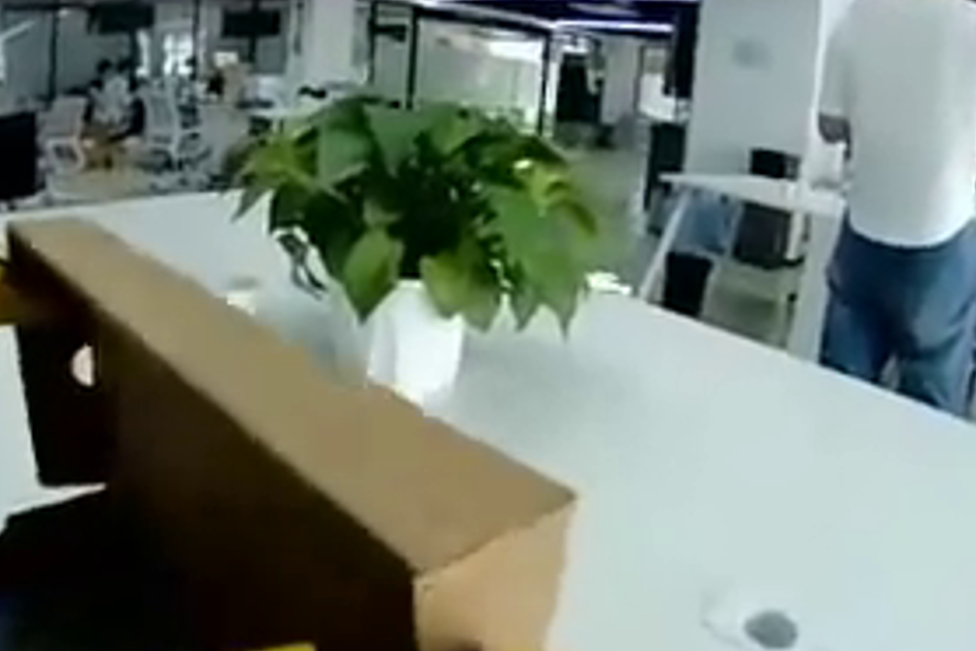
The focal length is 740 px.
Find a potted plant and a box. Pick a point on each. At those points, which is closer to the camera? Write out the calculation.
Potted plant: pixel (449, 222), depth ~ 66.1 cm
Box: pixel (341, 477), depth ~ 13.2 cm
Comparison: 13.2 < 66.1
Closer to the camera: box
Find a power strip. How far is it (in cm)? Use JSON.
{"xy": [806, 649], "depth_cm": 39.8}
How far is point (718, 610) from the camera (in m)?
0.443
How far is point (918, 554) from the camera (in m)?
0.488
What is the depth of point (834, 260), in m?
1.499
